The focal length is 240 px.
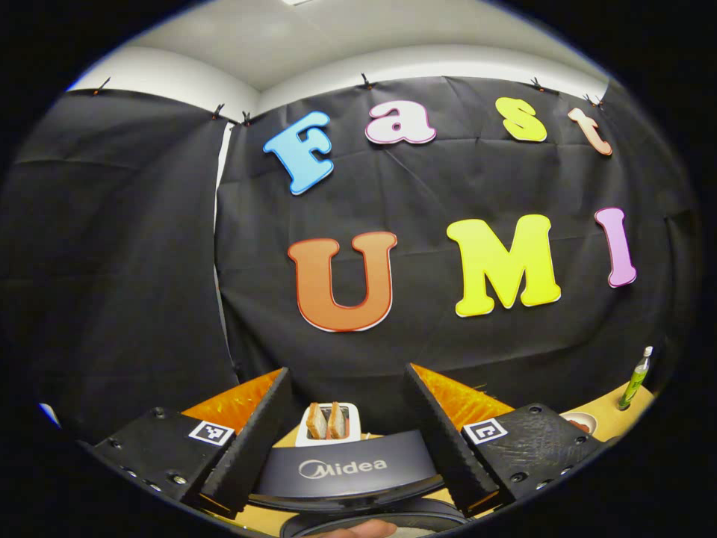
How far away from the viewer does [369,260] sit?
0.583m

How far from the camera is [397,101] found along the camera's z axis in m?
0.610

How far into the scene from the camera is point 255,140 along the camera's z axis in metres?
0.704

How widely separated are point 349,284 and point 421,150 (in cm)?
47.5

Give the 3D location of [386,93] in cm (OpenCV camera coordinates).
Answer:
(10.4, -71.2, 62.2)

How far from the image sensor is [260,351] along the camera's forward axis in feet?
2.039

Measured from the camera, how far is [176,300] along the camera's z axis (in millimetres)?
530

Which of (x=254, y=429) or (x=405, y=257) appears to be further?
(x=405, y=257)

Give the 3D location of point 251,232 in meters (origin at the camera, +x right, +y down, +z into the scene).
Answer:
(-0.323, -0.127, 0.660)

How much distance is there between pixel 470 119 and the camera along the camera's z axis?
1.830 feet

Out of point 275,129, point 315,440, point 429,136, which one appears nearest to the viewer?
point 315,440

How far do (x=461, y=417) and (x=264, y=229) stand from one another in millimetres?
692

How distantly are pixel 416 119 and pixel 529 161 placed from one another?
382mm

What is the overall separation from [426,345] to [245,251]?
0.583 m

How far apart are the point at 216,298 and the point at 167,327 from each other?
197 millimetres

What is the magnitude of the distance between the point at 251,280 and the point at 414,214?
0.496 meters

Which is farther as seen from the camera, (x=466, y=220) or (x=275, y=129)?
(x=275, y=129)

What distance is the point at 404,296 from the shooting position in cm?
55.8

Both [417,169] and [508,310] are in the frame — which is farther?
[417,169]

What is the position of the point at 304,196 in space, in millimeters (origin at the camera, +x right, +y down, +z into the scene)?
(-155, -236, 645)

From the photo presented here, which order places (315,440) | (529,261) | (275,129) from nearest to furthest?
(315,440) < (529,261) < (275,129)

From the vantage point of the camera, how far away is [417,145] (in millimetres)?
593

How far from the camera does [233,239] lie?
66.5 cm
